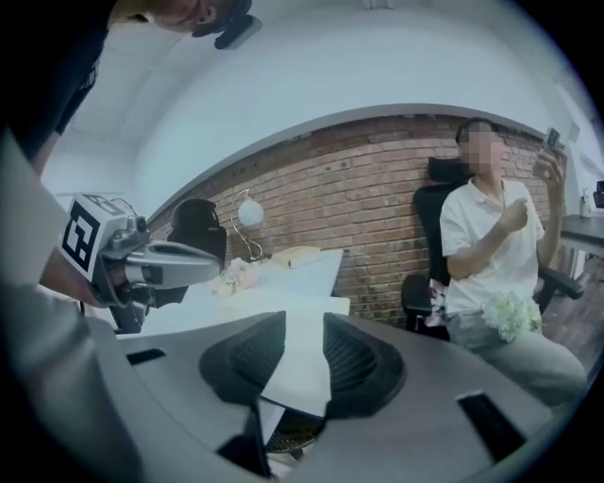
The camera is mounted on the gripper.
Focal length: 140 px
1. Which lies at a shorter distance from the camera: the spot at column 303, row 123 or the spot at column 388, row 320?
The spot at column 303, row 123
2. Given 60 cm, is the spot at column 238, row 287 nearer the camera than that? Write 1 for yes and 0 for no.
1
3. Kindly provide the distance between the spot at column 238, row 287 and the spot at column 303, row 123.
78.7 cm
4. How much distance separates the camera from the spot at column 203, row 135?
79.2 cm
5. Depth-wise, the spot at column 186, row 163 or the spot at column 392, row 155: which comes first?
The spot at column 392, row 155
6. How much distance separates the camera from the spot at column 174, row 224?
54.1 cm
